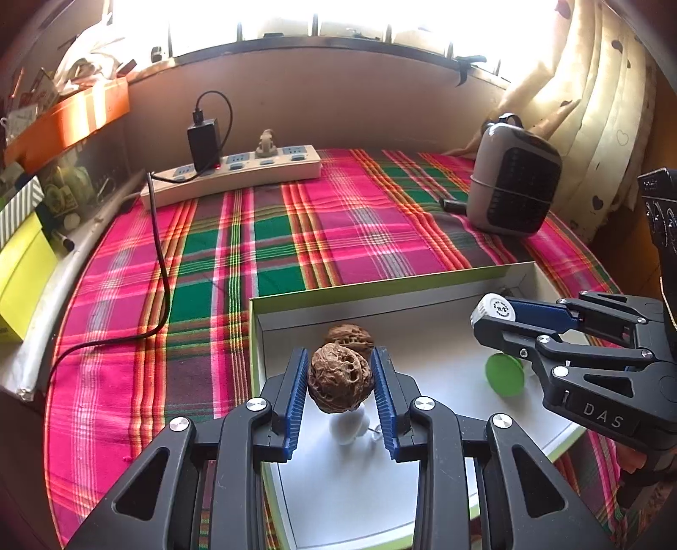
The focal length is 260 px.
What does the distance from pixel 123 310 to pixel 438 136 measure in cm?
60.9

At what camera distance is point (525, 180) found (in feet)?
0.692

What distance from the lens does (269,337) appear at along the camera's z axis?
0.167 metres

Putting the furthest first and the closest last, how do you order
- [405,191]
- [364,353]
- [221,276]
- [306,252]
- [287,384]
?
[405,191] > [306,252] > [221,276] > [364,353] > [287,384]

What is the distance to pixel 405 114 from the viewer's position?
1.405 ft

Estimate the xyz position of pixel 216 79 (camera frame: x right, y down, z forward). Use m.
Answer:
(-0.219, -0.373, 0.315)

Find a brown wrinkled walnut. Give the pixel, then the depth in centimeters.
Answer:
(339,381), 9.7 centimeters

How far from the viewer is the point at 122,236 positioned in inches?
9.36

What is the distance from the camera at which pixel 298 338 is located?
168mm

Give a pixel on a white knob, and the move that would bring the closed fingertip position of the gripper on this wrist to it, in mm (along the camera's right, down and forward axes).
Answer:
(349, 427), offset (6, 35, -14)

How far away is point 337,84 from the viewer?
373mm

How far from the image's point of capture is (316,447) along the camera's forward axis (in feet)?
0.404

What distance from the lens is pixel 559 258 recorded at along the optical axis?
262mm

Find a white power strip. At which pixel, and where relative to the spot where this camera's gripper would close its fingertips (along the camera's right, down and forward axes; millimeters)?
(237,178), offset (-127, -173, 162)

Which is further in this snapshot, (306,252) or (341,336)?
(306,252)

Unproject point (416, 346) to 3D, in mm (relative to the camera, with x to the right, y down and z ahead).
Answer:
(53, 40, 169)

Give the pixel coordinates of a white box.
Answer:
(271, 326)

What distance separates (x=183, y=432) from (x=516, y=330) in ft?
0.511

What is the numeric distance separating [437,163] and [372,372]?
0.443 meters

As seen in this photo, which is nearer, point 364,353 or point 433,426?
point 433,426

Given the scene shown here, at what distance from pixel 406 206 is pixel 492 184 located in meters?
0.107
